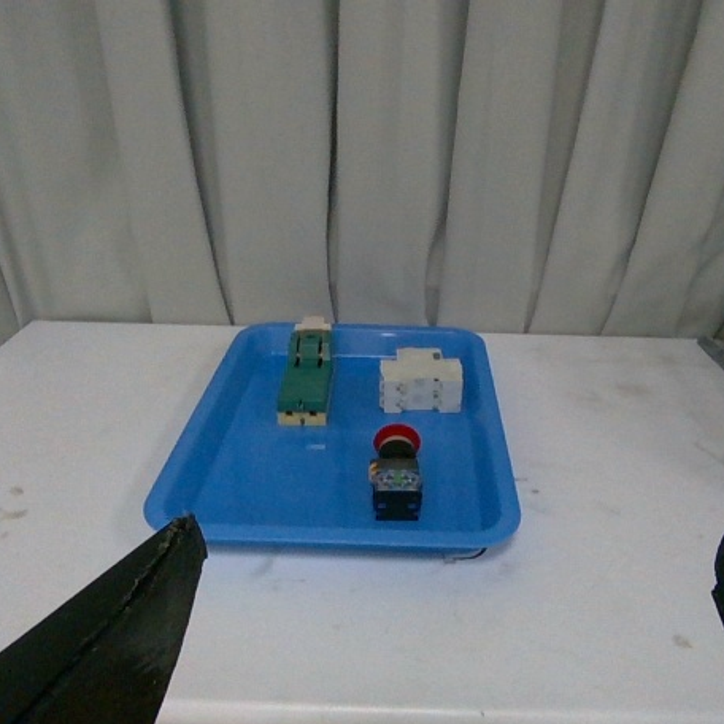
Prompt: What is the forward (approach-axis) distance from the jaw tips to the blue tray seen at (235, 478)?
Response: Approximately 32.8 centimeters.

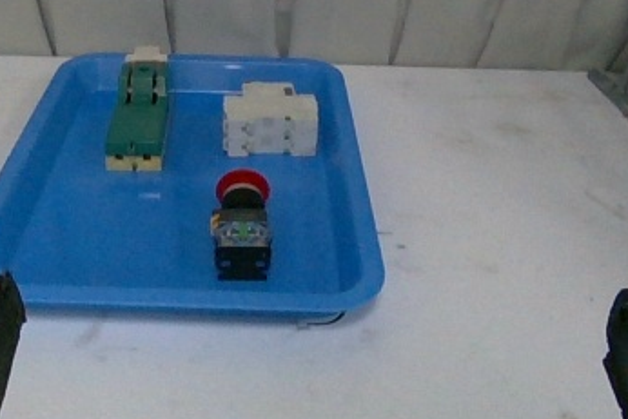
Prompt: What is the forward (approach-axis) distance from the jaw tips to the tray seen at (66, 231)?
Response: Approximately 32.8 centimeters.

